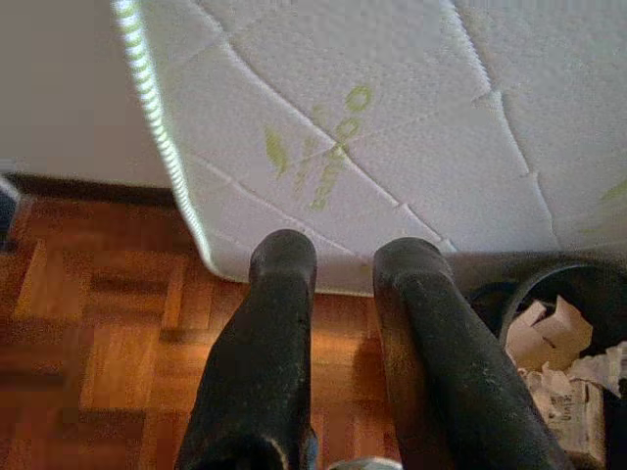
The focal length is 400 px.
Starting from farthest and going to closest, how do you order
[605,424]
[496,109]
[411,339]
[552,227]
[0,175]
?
[0,175]
[605,424]
[552,227]
[496,109]
[411,339]

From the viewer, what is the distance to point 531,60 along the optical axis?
195 mm

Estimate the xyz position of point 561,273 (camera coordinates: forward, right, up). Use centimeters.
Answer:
(50.4, 31.4, -4.6)

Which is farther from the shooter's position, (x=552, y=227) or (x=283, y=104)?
(x=552, y=227)

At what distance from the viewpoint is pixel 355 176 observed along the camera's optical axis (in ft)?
1.02

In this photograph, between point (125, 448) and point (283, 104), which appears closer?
point (283, 104)

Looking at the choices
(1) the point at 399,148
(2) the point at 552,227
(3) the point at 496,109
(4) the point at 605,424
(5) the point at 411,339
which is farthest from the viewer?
(4) the point at 605,424

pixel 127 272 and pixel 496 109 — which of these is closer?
pixel 496 109

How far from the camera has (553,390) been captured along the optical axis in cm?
56.3

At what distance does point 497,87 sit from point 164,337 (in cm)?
61.7

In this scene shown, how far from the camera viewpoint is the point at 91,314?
0.65 metres

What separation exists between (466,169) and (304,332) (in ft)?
0.87

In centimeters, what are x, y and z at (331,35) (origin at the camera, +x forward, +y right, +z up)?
(18.8, 0.8, 9.6)

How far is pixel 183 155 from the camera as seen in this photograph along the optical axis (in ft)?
0.96

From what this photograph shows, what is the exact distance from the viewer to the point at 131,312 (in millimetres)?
663

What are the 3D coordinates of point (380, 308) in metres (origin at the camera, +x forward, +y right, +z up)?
(0.097, 0.016, -0.017)

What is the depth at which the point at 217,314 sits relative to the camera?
67.9 centimetres

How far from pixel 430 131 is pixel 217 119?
0.14 m

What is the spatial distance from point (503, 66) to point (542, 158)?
10.4cm

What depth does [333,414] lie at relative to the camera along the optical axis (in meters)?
0.66

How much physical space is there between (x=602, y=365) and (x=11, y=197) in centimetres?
96.0

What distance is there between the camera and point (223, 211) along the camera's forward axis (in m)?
0.38

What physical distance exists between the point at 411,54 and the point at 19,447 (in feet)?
2.40
